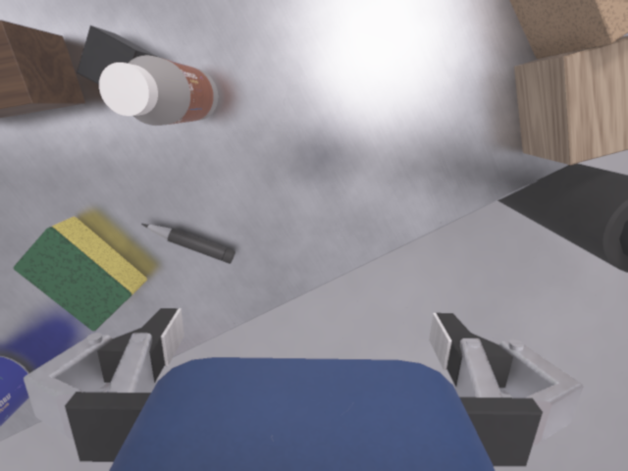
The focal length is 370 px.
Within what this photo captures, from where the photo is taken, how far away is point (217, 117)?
1.142 ft

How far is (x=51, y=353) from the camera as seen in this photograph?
44.5cm

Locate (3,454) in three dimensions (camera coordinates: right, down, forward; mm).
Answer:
(-1170, 826, 1395)

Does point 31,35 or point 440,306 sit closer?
point 31,35

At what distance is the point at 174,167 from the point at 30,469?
1711 mm

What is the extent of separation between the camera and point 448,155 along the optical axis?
353 millimetres

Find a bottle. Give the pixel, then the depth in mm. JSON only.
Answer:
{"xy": [158, 90], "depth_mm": 239}

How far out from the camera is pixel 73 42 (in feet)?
1.084

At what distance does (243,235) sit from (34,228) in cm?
22.2

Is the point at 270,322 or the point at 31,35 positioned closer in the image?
the point at 31,35

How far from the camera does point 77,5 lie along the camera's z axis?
320 mm

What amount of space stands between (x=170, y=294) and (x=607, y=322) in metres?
1.293

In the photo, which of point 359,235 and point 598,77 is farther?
point 359,235

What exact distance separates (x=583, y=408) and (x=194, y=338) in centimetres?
140.0

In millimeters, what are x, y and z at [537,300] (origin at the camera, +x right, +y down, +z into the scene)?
(671, 196, 1113)

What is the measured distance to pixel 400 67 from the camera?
329 millimetres

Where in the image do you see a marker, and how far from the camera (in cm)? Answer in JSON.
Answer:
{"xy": [193, 242], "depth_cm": 37.6}

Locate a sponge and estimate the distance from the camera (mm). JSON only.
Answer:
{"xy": [79, 272], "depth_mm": 362}

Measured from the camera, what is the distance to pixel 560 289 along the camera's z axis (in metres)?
1.099

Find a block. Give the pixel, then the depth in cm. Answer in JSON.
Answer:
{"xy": [106, 52], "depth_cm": 29.6}

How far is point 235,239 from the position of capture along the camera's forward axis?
38.9 cm
